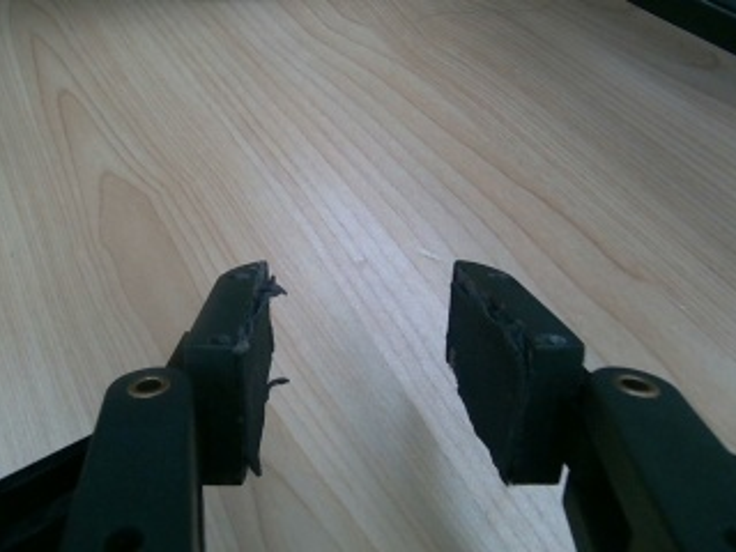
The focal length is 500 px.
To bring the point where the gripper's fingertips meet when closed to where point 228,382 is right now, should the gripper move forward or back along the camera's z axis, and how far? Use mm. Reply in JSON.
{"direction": "back", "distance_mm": 41}

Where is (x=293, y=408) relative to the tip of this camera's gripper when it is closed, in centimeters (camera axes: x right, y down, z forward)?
(-2.0, 3.1, 3.3)

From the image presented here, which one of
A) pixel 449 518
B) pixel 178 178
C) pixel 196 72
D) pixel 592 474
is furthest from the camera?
pixel 196 72

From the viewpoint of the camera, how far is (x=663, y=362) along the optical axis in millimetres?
151

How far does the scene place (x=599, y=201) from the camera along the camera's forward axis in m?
0.18

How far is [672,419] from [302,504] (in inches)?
3.85

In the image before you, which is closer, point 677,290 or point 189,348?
point 189,348

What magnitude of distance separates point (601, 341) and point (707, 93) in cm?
11.4

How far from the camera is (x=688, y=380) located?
0.487ft

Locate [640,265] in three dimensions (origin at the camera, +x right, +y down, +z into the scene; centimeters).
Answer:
(8.5, -0.3, 16.6)

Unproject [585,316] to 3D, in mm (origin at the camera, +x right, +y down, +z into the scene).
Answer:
(65, 12, 158)

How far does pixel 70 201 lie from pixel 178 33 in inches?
3.92

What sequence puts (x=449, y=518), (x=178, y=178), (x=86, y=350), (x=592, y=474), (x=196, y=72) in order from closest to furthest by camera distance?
(x=592, y=474), (x=449, y=518), (x=86, y=350), (x=178, y=178), (x=196, y=72)

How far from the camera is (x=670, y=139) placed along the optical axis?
18.9 cm

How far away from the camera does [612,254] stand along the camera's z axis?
0.17 meters

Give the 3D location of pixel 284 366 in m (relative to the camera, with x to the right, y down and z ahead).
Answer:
(-0.026, 0.028, 0.152)

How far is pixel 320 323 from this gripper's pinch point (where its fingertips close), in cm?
4.8

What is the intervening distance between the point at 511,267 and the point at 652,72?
0.11 meters

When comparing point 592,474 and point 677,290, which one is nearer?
point 592,474

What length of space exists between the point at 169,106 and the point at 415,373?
152 mm

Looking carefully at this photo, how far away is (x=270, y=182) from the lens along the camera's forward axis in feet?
0.61

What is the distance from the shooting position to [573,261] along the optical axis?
16.7 centimetres

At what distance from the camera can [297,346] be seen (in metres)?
0.15

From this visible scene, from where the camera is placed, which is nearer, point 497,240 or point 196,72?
point 497,240

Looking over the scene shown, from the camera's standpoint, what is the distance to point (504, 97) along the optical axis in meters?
0.20

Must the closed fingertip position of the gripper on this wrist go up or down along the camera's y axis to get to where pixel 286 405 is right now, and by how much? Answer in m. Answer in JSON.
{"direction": "down", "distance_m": 0.030}

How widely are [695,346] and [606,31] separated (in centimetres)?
13.8
